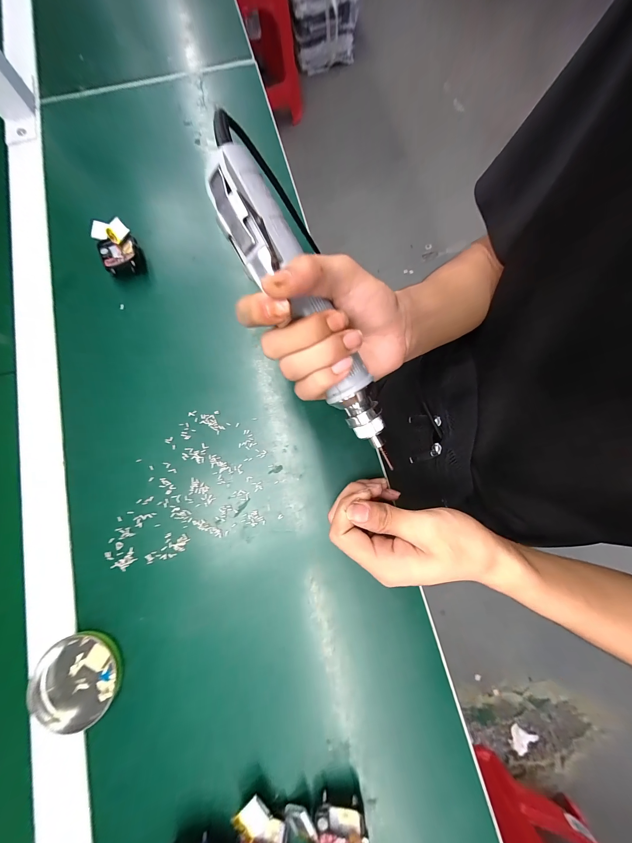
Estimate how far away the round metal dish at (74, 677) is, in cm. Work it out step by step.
Opposite edges: (74, 633), (74, 733)
True span ≈ 8.2 cm
Span in the image = 733 - 633 = 100 px
Focal length ≈ 270 px
Distance = focal length * true span / span in the image = 270 * 8.2 / 100 = 22.1 cm
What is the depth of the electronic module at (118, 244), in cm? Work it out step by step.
Opposite edges: (114, 218), (139, 275)
True span ≈ 6.8 cm
Span in the image = sqrt((139 - 114)^2 + (275 - 218)^2) = 62 px
Distance = focal length * true span / span in the image = 270 * 6.8 / 62 = 29.6 cm
